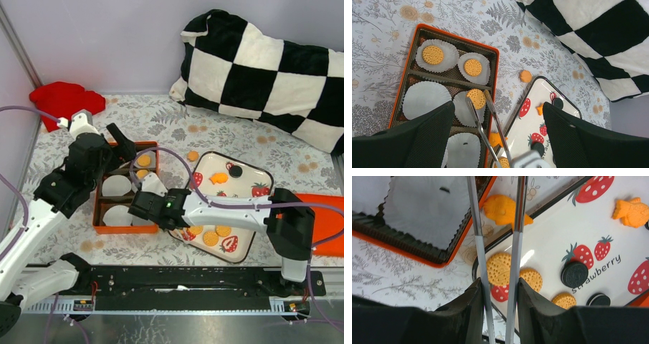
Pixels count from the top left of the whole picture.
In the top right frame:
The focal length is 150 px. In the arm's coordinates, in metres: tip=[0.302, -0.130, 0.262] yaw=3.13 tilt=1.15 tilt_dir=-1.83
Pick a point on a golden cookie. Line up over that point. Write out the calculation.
Golden cookie: pixel (476, 98)
Spot straight below the gripper: (451, 113)
Error right in the image ≈ 0.037 m
Error up in the image ≈ 0.029 m
Image right, in the arm's axes = (cos(yaw), sin(yaw)) = (cos(3.13), sin(3.13)) = (-1.000, 0.012)
Image up, in the arm's axes = (-sin(yaw), cos(yaw)) = (-0.012, -1.000)
Move = error right × image right + error up × image up = 0.037 × (-1.000, 0.012) + 0.029 × (-0.012, -1.000) = (-0.037, -0.029) m
New position = tip + move = (0.302, -0.130) + (-0.037, -0.029) = (0.265, -0.159) m
Length of the move = √((-0.037)² + (-0.029)²) = 0.047 m
Lined up before moving (within 0.02 m)? 0.047 ≥ 0.02, so no
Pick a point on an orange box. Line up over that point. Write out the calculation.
Orange box: pixel (493, 70)
Spot straight below the gripper: (451, 113)
Error right in the image ≈ 0.094 m
Error up in the image ≈ 0.112 m
Image right, in the arm's axes = (cos(yaw), sin(yaw)) = (cos(3.13), sin(3.13)) = (-1.000, 0.012)
Image up, in the arm's axes = (-sin(yaw), cos(yaw)) = (-0.012, -1.000)
Move = error right × image right + error up × image up = 0.094 × (-1.000, 0.012) + 0.112 × (-0.012, -1.000) = (-0.095, -0.111) m
New position = tip + move = (0.302, -0.130) + (-0.095, -0.111) = (0.207, -0.241) m
Length of the move = √((-0.095)² + (-0.111)²) = 0.146 m
Lined up before moving (within 0.02 m)? 0.146 ≥ 0.02, so no
